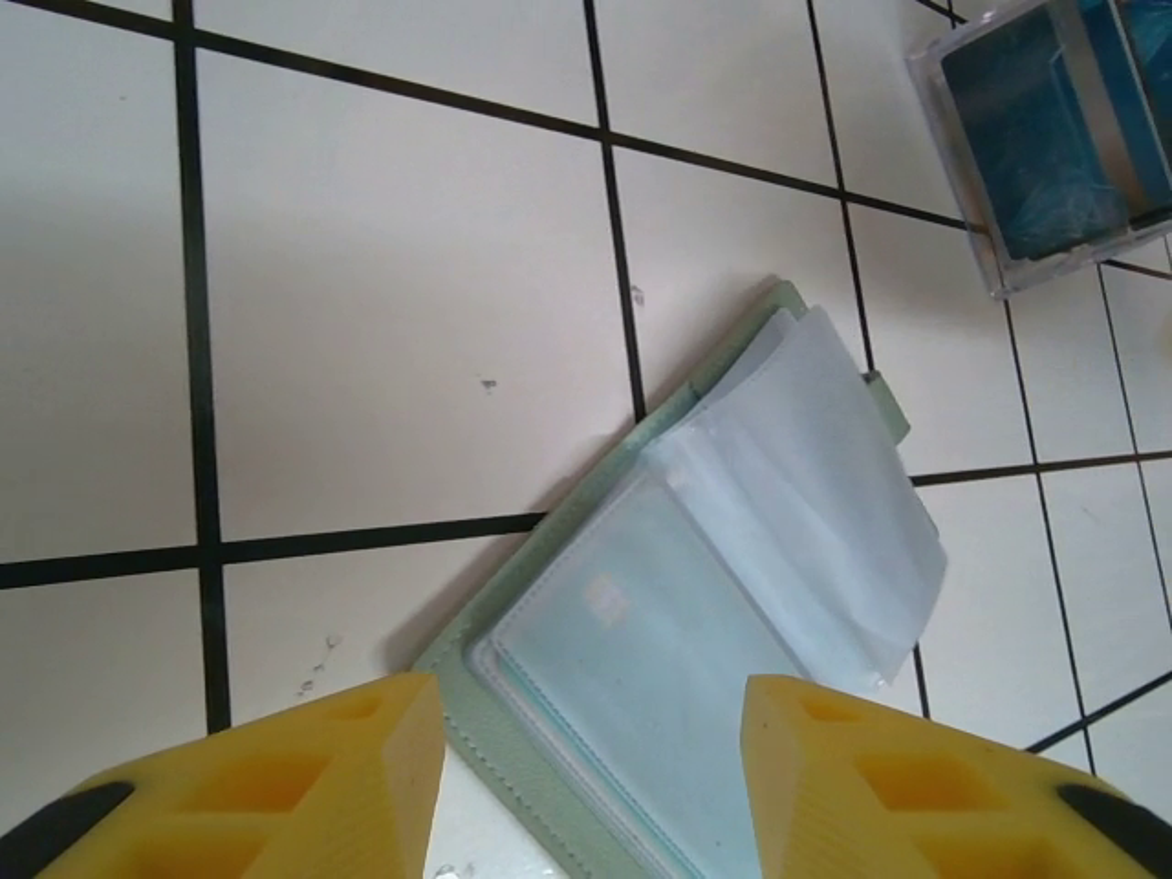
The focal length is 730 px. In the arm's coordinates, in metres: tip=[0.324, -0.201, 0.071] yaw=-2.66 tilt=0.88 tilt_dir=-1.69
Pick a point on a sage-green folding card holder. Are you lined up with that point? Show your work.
Sage-green folding card holder: pixel (486, 733)
Spot straight below the gripper: (426, 675)
Offset right in the picture ≈ 0.014 m
Offset up in the picture ≈ -0.012 m
Picture right, in the arm's axes = (cos(yaw), sin(yaw)) = (cos(-2.66), sin(-2.66)) = (-0.886, -0.463)
Picture up, in the arm's axes = (-sin(yaw), cos(yaw)) = (0.463, -0.886)
Move = offset right × picture right + offset up × picture up = 0.014 × (-0.886, -0.463) + (-0.012) × (0.463, -0.886) = (-0.018, 0.004) m
Target = tip + move = (0.324, -0.201) + (-0.018, 0.004) = (0.306, -0.197) m
Length of the move = √((-0.018)² + 0.004²) = 0.018 m
Lined up (within 0.02 m)? 0.018 < 0.02, so yes
